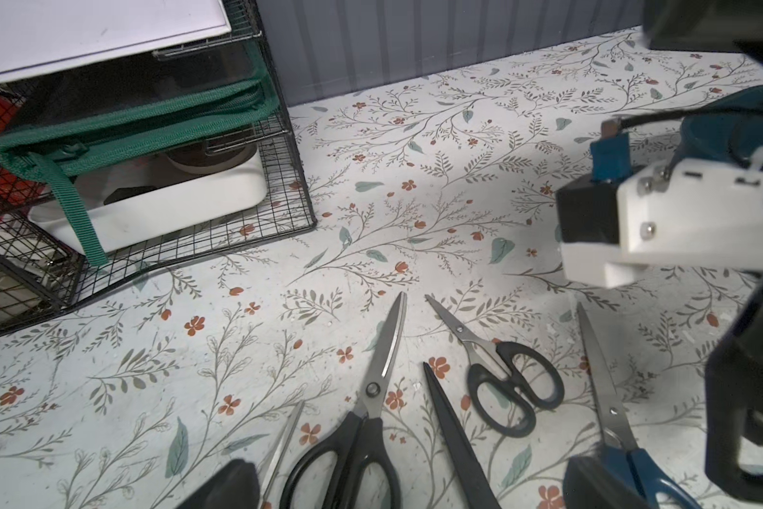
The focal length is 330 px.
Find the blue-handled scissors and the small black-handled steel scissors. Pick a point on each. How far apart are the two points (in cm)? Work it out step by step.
Blue-handled scissors: pixel (627, 462), depth ~ 18.5 cm
Small black-handled steel scissors: pixel (502, 351), depth ~ 22.7 cm
Gap in the image plane ~ 7.9 cm
Depth gap = 22.7 - 18.5 = 4.2 cm
Total distance = sqrt(gap in the image plane**2 + depth gap**2) = sqrt(7.9**2 + 4.2**2) = 8.9 cm
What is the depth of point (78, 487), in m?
0.20
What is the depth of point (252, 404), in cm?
22.2
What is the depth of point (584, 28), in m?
0.58
